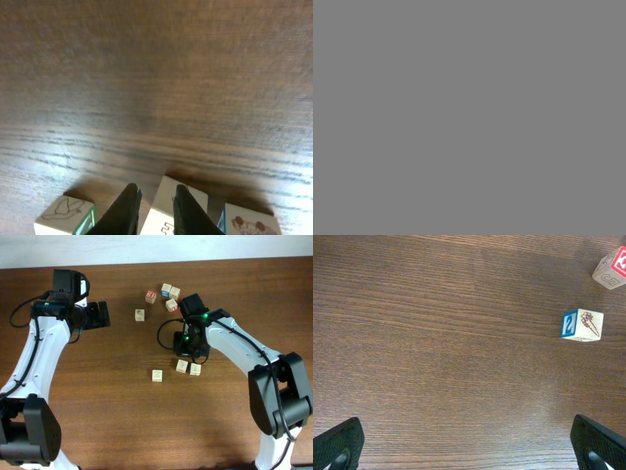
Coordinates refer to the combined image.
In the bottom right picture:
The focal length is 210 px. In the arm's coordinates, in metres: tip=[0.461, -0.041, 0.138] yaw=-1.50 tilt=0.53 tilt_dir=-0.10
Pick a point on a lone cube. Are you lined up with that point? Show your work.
Lone cube: pixel (582, 325)
Spot straight below the gripper: (454, 390)
Gap right in the image ≈ 0.134 m
Gap up in the image ≈ 0.073 m
Image right, in the arm's axes = (cos(yaw), sin(yaw)) = (cos(-1.50), sin(-1.50)) = (0.071, -0.997)
Image up, in the arm's axes = (-sin(yaw), cos(yaw)) = (0.997, 0.071)
Move = gap right × image right + gap up × image up = 0.134 × (0.071, -0.997) + 0.073 × (0.997, 0.071) = (0.082, -0.128) m
Target = tip + move = (0.461, -0.041) + (0.082, -0.128) = (0.543, -0.169) m
Length of the move = √(0.082² + (-0.128)²) = 0.152 m
Lined up (within 0.02 m)? 0.152 ≥ 0.02, so no
